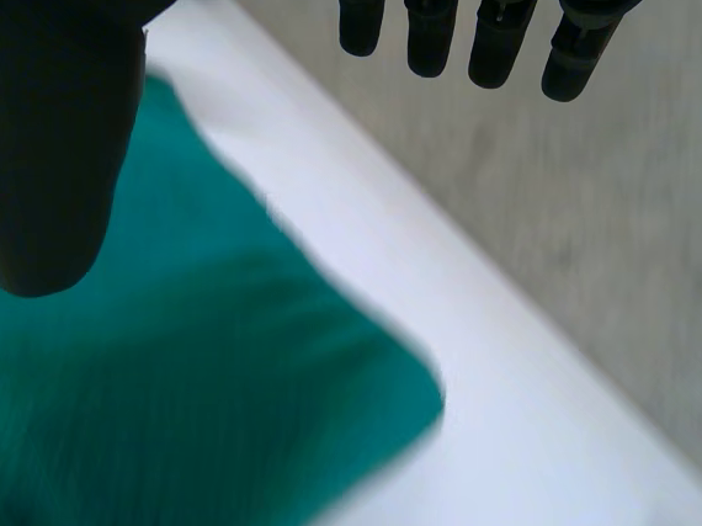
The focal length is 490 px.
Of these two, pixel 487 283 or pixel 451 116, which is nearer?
pixel 487 283

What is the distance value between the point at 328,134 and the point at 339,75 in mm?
216

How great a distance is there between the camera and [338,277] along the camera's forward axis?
344 mm

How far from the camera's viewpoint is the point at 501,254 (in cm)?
65.4

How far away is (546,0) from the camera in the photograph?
59.7 centimetres

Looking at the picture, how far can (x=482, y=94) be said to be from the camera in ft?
2.13

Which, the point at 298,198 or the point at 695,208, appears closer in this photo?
the point at 298,198

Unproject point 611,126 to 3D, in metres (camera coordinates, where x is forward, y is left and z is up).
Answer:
(0.575, -0.309, 0.163)

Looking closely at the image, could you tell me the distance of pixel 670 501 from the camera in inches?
17.43

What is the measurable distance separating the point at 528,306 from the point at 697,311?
177mm

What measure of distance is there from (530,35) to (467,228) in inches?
10.22

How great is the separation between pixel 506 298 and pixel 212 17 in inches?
21.88

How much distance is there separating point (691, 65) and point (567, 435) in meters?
0.43

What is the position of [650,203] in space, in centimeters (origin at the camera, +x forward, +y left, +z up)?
(56.2, -34.5, 6.8)

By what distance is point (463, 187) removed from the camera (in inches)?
26.53

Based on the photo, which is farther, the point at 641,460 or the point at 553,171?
the point at 553,171

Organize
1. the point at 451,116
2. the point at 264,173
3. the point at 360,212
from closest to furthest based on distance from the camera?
the point at 264,173 → the point at 360,212 → the point at 451,116

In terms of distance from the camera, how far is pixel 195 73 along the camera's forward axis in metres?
0.47

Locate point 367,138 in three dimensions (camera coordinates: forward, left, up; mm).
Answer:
(722, -24, 186)

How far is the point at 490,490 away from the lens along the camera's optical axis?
0.923 feet

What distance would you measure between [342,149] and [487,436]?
1.249ft

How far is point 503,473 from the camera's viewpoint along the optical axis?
30.1cm

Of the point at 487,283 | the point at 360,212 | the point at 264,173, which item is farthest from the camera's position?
the point at 487,283
